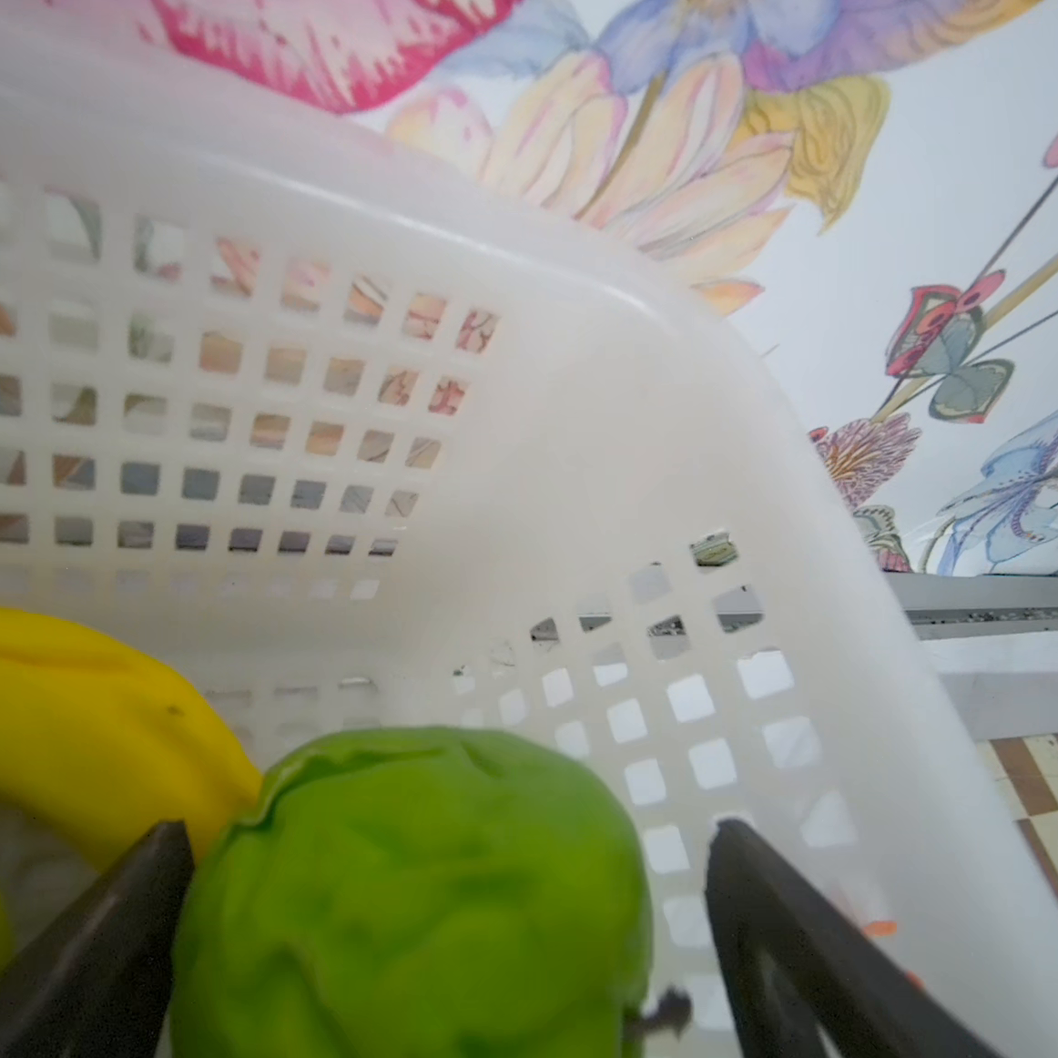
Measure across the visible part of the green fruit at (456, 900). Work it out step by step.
Actual size ≈ 6.0 cm
Opposite edges: (187, 900), (648, 900)
Apparent size = 648 - 187 = 461 px
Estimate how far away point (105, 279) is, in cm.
9.1
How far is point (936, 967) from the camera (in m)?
0.076
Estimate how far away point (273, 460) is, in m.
0.122
